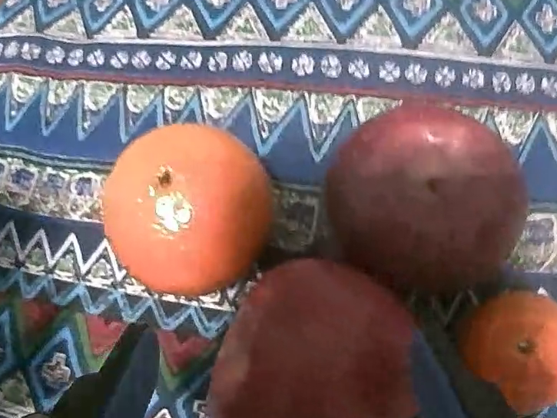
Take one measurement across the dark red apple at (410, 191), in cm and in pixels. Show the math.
True size ≈ 6.8 cm
Edges: (337, 148), (513, 251)
Apparent size = √((513 - 337)² + (251 - 148)²) = 204 px
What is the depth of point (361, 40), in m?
0.225
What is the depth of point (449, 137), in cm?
14.5
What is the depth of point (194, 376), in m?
0.189
